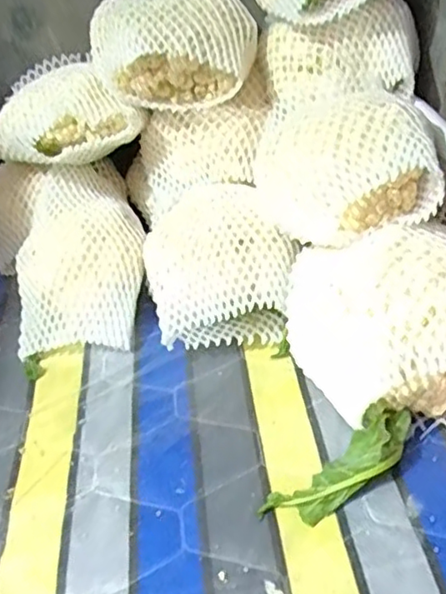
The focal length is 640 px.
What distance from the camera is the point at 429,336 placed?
54.3 centimetres

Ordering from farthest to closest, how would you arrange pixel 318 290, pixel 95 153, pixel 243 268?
1. pixel 95 153
2. pixel 243 268
3. pixel 318 290

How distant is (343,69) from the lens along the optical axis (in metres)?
0.707

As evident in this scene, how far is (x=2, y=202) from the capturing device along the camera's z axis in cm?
82.5

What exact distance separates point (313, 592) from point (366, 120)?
1.366 feet

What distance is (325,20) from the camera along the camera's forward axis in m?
0.700

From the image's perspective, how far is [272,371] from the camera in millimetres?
673

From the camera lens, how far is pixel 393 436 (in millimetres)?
559

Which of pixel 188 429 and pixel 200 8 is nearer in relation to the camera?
pixel 188 429

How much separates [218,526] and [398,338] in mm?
216

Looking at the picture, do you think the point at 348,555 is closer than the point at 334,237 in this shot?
Yes

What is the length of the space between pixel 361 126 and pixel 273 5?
230mm

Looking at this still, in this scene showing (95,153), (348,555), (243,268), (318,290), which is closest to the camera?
(348,555)

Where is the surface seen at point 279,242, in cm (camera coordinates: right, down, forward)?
(6.0, -5.8, 68.1)

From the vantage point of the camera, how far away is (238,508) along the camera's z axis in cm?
54.6

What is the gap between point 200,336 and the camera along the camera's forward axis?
0.677 meters

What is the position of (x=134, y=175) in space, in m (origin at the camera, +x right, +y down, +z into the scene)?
(-0.124, -0.170, 0.896)

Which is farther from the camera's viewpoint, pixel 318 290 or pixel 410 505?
pixel 318 290

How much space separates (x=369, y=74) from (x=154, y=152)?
26.8 cm

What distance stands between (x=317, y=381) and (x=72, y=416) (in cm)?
23.9

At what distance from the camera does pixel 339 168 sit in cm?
59.4

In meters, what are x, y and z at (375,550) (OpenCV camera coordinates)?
(0.118, 0.196, 0.507)

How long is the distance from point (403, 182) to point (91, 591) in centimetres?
44.5
